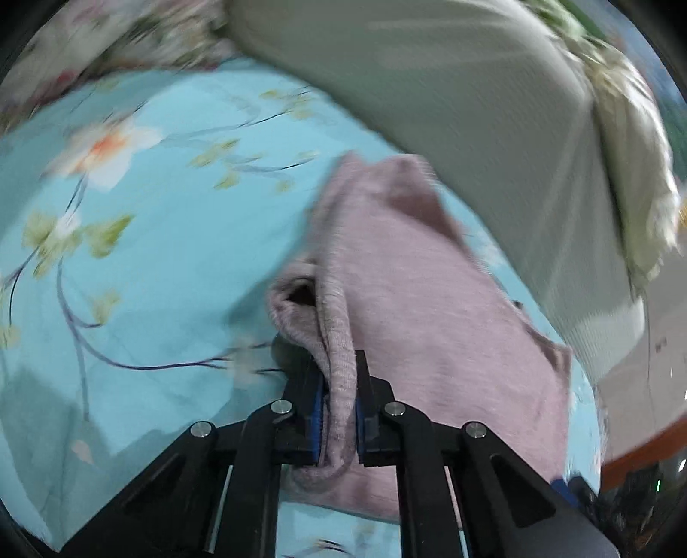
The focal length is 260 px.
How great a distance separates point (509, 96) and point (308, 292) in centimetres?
42.1

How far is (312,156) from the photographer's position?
24.6 cm

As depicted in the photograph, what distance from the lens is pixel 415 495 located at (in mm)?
44

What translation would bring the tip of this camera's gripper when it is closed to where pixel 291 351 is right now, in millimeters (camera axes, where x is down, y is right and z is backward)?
(1, -27, -17)

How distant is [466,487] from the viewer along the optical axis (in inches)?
2.00

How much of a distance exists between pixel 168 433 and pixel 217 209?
0.480 ft

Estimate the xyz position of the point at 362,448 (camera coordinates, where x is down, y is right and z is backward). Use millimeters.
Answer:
(46, 7, -67)

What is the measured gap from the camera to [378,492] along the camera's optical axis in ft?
0.367

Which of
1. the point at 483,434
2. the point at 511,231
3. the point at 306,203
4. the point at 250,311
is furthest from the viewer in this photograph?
the point at 511,231

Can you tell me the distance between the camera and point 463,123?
1.060 ft

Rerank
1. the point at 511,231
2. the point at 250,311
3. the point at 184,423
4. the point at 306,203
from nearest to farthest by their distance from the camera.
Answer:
the point at 184,423 < the point at 250,311 < the point at 306,203 < the point at 511,231

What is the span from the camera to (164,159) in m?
0.157

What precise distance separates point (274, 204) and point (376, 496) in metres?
0.212

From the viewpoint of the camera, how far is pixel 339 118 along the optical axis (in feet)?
1.016

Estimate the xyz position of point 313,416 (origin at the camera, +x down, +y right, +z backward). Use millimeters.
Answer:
(40, -8, -76)

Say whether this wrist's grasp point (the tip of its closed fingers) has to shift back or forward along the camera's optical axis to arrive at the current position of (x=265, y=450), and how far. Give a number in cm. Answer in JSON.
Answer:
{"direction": "back", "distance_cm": 7.2}

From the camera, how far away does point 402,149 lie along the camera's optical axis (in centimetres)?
39.0

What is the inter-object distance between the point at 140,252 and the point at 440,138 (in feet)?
1.395

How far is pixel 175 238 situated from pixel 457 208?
365 mm

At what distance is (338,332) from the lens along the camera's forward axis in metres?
0.104

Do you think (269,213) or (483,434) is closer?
(483,434)

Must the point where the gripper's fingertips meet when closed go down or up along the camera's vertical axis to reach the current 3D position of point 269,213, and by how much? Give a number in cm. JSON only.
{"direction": "up", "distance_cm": 9.2}

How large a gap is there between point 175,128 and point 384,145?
11.19 inches

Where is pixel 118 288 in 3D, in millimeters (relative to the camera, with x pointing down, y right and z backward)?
(0, -122, -109)

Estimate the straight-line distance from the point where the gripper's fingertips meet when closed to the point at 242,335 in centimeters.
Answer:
5.6

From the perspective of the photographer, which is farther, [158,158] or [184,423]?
[158,158]

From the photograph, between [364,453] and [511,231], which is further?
[511,231]
